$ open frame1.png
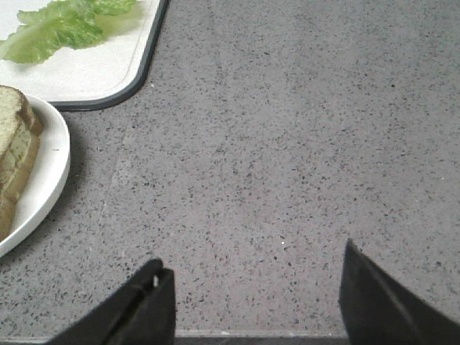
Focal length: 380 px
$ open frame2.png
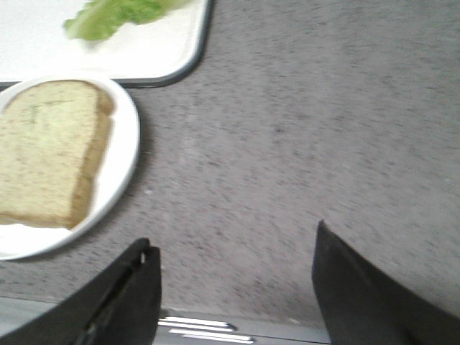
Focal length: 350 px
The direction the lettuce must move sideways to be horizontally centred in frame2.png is right.
